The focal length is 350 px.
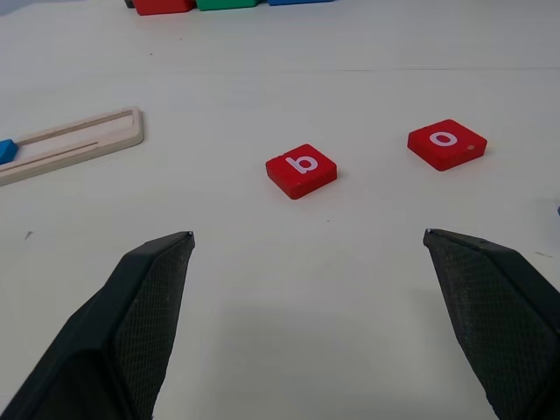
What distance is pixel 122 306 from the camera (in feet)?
0.204

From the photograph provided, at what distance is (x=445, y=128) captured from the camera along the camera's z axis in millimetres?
204

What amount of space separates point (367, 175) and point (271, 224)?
0.208ft

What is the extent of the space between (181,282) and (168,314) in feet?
0.046

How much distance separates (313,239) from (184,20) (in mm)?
475

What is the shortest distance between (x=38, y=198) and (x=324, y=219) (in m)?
0.187

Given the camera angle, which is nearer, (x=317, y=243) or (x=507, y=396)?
(x=507, y=396)

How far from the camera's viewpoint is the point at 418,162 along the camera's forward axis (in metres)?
0.200

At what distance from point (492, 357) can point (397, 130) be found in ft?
0.583

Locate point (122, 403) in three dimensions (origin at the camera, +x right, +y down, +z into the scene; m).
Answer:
(-0.027, 0.035, 0.061)

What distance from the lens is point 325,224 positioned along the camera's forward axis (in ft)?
0.574

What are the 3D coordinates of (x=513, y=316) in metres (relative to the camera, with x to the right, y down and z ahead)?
(0.046, 0.020, 0.066)

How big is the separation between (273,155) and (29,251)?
15.0 centimetres

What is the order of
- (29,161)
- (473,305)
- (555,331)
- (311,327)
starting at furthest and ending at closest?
1. (29,161)
2. (311,327)
3. (473,305)
4. (555,331)

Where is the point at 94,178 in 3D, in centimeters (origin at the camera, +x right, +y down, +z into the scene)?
(-12.2, -2.1, 23.2)

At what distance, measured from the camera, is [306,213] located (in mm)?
183

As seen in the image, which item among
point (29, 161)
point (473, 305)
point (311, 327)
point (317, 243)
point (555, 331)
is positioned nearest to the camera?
point (555, 331)

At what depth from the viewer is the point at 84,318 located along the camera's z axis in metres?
0.061

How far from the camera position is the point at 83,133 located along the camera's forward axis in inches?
10.98

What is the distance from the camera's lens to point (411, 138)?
204 millimetres

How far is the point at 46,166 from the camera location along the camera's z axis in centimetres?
24.5

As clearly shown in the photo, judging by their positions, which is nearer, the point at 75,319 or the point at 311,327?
the point at 75,319
